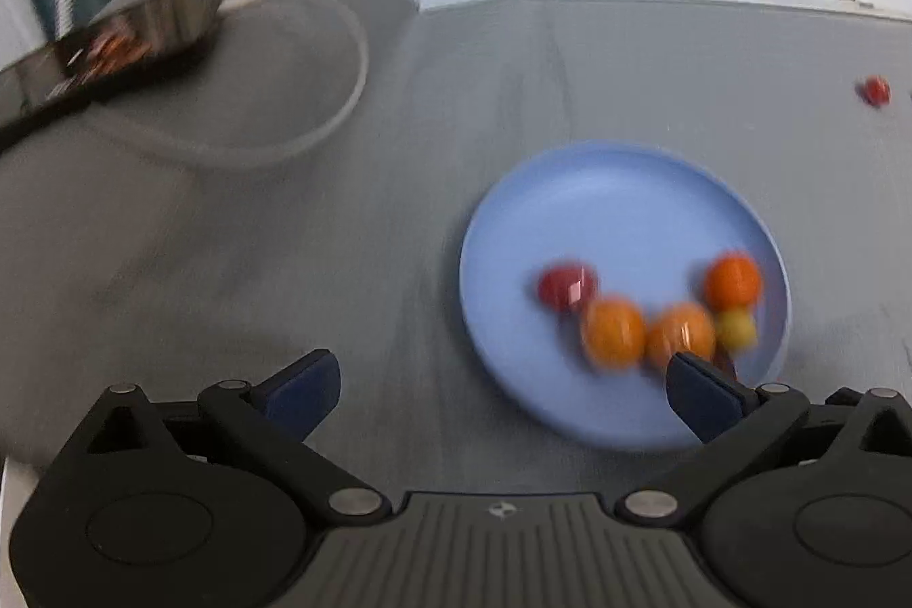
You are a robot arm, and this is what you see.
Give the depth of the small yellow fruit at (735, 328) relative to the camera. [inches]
10.4 in, roughly.
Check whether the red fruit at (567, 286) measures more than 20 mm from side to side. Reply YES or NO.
YES
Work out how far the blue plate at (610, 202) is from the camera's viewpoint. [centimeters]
It's 33.0 cm away.
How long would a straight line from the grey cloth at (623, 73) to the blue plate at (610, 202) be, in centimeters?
About 15.9 cm, straight-line.
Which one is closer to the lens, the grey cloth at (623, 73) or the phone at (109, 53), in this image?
The phone is the nearer one.
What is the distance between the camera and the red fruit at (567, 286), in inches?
The depth is 10.8 in.
